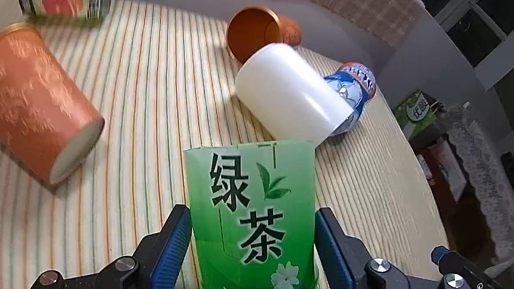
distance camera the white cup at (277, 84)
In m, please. Roughly 0.219 m
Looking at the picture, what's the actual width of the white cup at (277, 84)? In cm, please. Roughly 6.6 cm
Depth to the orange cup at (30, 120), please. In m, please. Roughly 0.103 m
